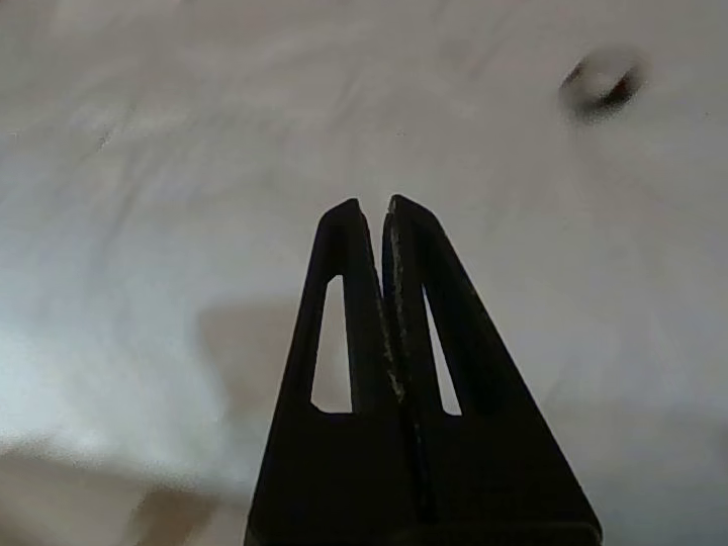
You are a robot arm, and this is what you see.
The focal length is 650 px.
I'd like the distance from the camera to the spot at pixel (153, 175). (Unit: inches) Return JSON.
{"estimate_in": 27.3}
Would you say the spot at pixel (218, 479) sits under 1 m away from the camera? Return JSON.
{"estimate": true}
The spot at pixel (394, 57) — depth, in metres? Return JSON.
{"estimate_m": 0.709}
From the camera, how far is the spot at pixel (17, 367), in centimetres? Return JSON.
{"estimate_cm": 65.3}
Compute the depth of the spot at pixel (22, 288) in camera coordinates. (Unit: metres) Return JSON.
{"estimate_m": 0.641}
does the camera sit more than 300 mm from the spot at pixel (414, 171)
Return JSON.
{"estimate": true}
